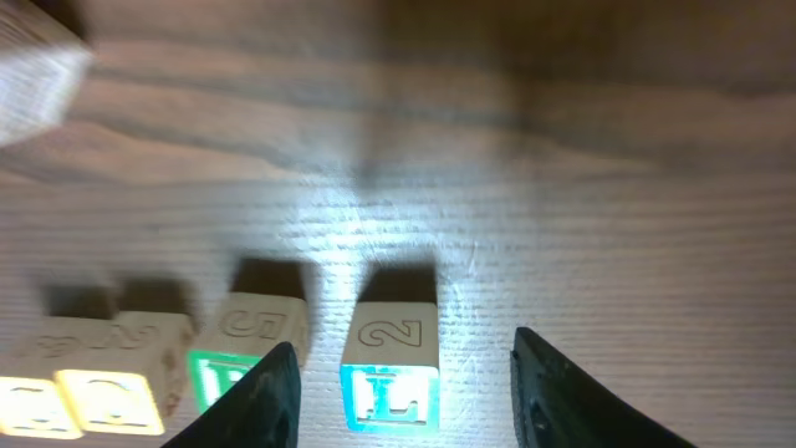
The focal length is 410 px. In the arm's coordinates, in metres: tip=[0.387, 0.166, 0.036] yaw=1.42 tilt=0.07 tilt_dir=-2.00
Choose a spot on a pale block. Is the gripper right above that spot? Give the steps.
Pale block: at (122, 380)
Where the gripper would land: (404, 268)
Gap right in the image ≈ -0.090 m
Gap up in the image ≈ -0.029 m
Image right, in the arm's axes = (cos(yaw), sin(yaw)) = (cos(1.42), sin(1.42)) = (0.150, 0.989)
Image up, in the arm's axes = (-sin(yaw), cos(yaw)) = (-0.989, 0.150)
Move = gap right · image right + gap up · image up = -0.090 · (0.150, 0.989) + (-0.029) · (-0.989, 0.150) = (0.015, -0.093) m
Target = tip + move = (0.387, 0.166) + (0.015, -0.093) = (0.402, 0.073) m
Length of the move = √(0.015² + (-0.093)²) = 0.094 m
Lined up (within 0.02 m)? 0.094 ≥ 0.02, so no
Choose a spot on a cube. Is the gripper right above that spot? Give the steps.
Cube: at (391, 355)
Where the gripper would land: (404, 268)
Gap right in the image ≈ -0.003 m
Gap up in the image ≈ -0.017 m
Image right, in the arm's axes = (cos(yaw), sin(yaw)) = (cos(1.42), sin(1.42)) = (0.150, 0.989)
Image up, in the arm's axes = (-sin(yaw), cos(yaw)) = (-0.989, 0.150)
Move = gap right · image right + gap up · image up = -0.003 · (0.150, 0.989) + (-0.017) · (-0.989, 0.150) = (0.016, -0.006) m
Target = tip + move = (0.387, 0.166) + (0.016, -0.006) = (0.403, 0.160) m
Length of the move = √(0.016² + (-0.006)²) = 0.017 m
Lined up (within 0.02 m)? 0.017 < 0.02, so yes
